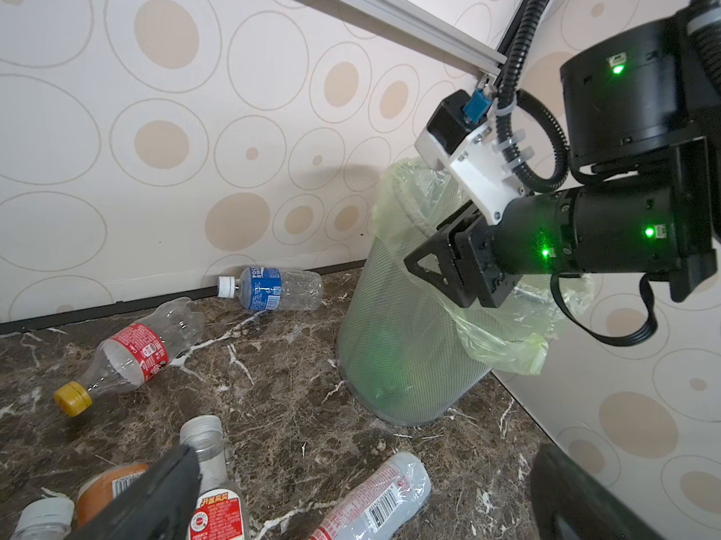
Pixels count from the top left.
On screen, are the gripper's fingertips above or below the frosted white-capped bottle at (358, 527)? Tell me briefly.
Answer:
The gripper's fingertips appear above the frosted white-capped bottle at (358, 527) in the photo.
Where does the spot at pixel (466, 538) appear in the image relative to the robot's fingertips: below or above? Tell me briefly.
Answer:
The spot at pixel (466, 538) appears below the robot's fingertips in the image.
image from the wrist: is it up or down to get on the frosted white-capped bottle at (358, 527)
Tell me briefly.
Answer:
Looks like down.
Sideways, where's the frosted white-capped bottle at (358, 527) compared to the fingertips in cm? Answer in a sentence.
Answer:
I'd say 0.2 cm to the left.
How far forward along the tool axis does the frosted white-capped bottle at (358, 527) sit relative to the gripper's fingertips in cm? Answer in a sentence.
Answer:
The frosted white-capped bottle at (358, 527) is 13.2 cm ahead.
